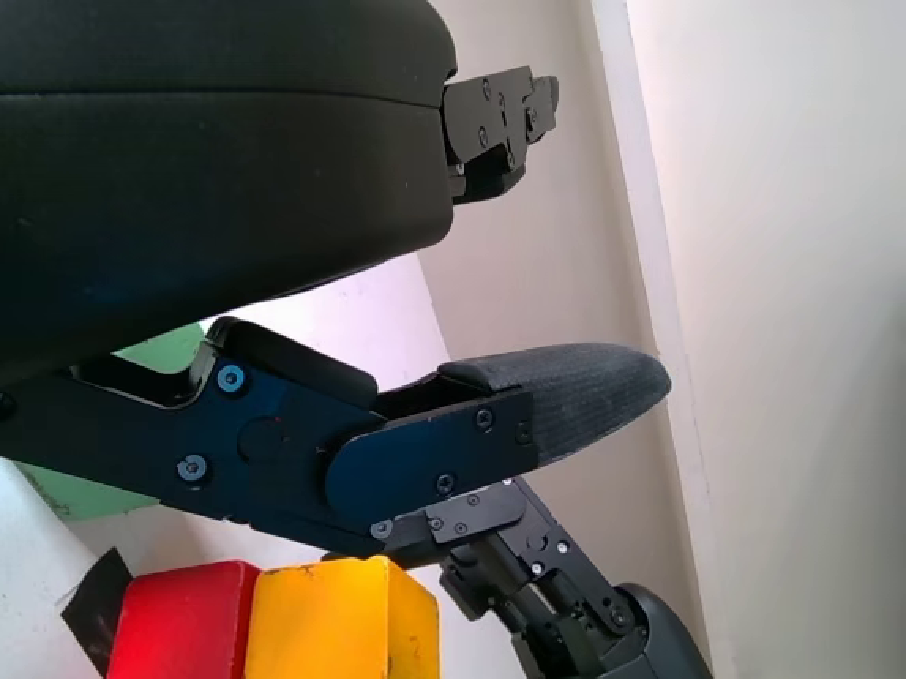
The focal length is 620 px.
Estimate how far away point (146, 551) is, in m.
0.22
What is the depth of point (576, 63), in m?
0.57
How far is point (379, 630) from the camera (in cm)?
17.9
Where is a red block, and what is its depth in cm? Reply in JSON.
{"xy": [174, 678], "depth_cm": 18.2}
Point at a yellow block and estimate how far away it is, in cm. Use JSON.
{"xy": [343, 648], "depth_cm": 17.9}
